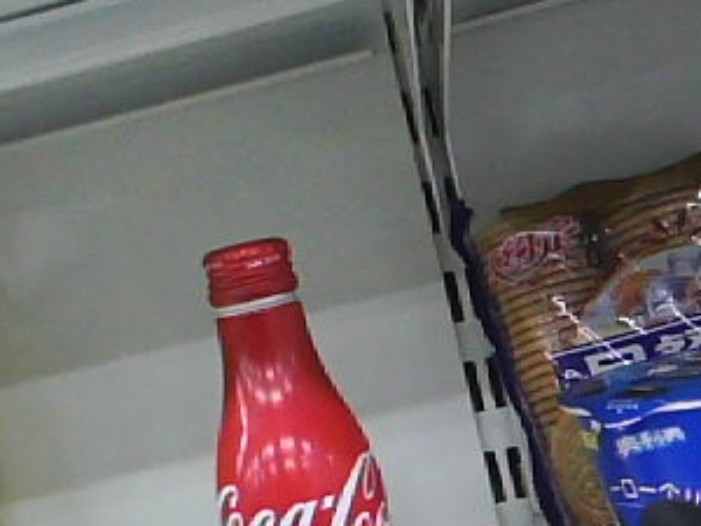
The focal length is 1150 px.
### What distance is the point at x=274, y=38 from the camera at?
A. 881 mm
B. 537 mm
B

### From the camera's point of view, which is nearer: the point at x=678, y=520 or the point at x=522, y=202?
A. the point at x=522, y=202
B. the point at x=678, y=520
B

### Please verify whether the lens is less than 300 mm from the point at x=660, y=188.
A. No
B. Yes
A

